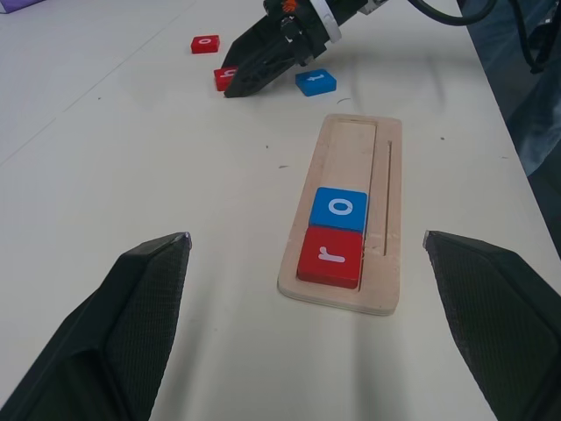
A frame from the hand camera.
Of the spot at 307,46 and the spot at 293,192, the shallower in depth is the spot at 293,192.
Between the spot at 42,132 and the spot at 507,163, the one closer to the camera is the spot at 507,163.
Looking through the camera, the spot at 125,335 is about 64 mm away.
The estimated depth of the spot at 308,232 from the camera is 190 mm.
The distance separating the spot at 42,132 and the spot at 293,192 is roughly 243 mm.
